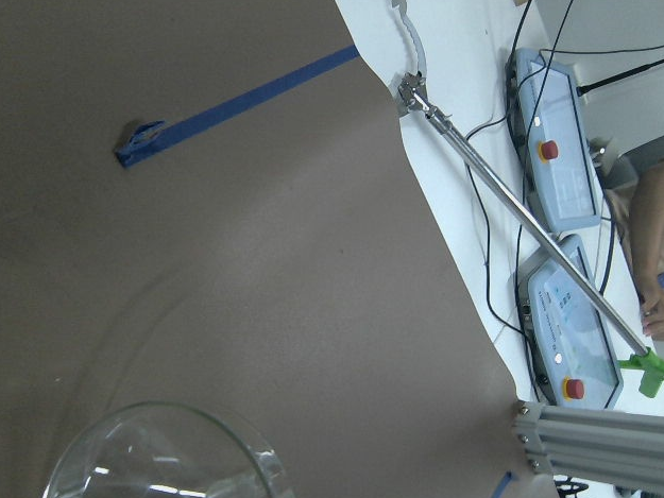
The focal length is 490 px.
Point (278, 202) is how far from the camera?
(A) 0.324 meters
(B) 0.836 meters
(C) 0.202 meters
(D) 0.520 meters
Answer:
(A)
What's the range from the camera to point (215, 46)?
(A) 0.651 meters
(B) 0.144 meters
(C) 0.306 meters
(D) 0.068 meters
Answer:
(C)
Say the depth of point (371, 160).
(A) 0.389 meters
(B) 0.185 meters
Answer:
(A)
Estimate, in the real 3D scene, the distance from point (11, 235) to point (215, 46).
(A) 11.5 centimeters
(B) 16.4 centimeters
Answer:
(B)
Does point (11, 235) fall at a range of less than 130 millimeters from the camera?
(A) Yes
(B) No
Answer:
(B)
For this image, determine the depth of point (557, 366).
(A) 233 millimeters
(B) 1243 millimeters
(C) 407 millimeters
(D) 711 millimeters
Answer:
(D)
